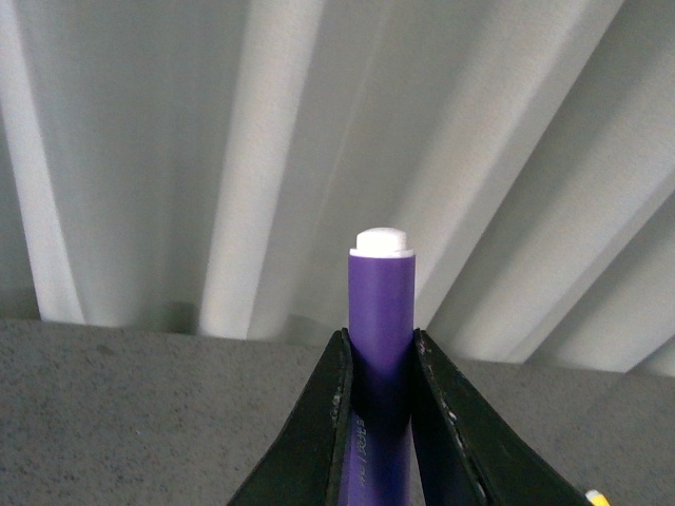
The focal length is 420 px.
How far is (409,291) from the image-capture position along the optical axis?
0.294 ft

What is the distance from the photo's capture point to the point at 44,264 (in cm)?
34.0

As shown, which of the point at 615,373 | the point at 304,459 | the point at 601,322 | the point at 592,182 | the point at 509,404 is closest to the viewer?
the point at 304,459

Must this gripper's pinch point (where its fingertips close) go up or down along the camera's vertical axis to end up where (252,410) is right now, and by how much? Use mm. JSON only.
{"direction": "down", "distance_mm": 111}

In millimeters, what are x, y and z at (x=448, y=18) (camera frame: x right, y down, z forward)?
(78, -169, 294)

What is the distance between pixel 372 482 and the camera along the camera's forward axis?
0.091 m

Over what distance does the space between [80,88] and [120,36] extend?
0.132 ft

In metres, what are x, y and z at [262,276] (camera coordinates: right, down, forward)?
(-0.066, 0.016, 0.370)

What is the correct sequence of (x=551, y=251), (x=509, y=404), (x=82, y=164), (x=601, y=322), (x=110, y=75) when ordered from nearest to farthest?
(x=110, y=75)
(x=82, y=164)
(x=551, y=251)
(x=509, y=404)
(x=601, y=322)

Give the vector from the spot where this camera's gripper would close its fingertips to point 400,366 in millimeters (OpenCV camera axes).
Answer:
(4, 1, -13)

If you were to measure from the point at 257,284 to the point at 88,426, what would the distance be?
16.7 cm

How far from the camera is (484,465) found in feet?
0.199

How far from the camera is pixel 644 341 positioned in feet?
1.748

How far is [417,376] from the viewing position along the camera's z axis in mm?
88

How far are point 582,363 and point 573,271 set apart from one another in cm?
23.1

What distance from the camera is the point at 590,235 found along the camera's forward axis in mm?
383

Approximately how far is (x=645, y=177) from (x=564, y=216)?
0.069 metres

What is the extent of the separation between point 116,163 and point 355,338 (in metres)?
0.281

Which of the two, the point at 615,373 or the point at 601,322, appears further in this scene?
the point at 615,373

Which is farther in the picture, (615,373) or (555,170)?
(615,373)

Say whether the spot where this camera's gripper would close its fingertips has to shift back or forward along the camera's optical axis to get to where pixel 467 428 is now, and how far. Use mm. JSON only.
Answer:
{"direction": "back", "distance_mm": 34}

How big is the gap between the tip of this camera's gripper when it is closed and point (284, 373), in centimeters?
32.3

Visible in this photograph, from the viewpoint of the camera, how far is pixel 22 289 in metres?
0.401

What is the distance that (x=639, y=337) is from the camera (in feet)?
1.741

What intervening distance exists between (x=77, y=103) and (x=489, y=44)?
0.277 metres

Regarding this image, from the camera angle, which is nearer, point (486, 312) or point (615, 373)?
point (486, 312)

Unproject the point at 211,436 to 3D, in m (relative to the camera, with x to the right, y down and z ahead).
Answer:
(-0.101, 0.143, 0.335)
